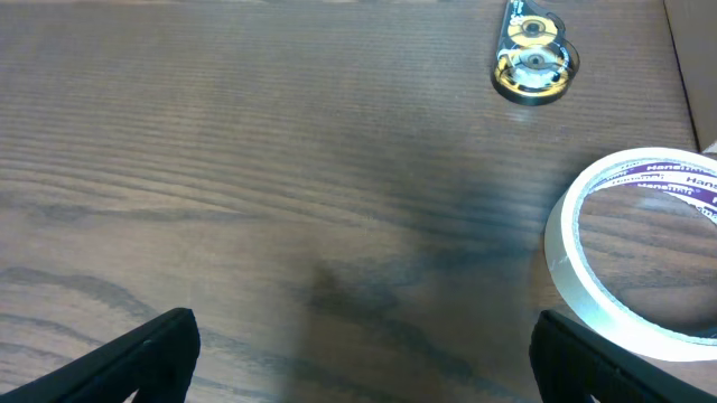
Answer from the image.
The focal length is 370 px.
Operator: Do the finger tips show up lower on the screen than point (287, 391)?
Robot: No
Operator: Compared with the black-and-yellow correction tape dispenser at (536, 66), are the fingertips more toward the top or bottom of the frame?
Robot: Bottom
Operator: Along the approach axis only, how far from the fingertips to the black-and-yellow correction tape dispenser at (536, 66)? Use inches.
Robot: 6.1 inches
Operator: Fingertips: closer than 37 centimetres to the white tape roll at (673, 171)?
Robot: Yes
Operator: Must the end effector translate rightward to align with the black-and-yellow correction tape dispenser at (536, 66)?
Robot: Yes
